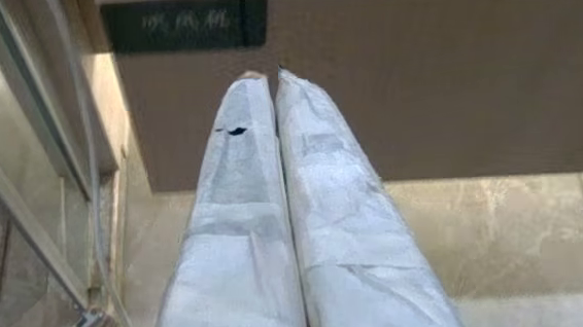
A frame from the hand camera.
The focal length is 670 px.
For this image, determine the depth of pixel 515,225. Tell me briefly.
The scene depth at pixel 515,225 is 84.0 cm.
In this picture, how far from the camera is pixel 46,177? Tell me briefly.
The range from the camera to pixel 46,177 is 59.4 cm.
What is the depth value of pixel 4,108? Tell me briefly.
The distance from the camera to pixel 4,108 is 50.3 cm.
Can you tell how much farther the camera is from pixel 106,100 than from pixel 37,215? Answer in a sentence.
The distance from the camera to pixel 106,100 minus the distance to pixel 37,215 comes out to 16.0 cm.
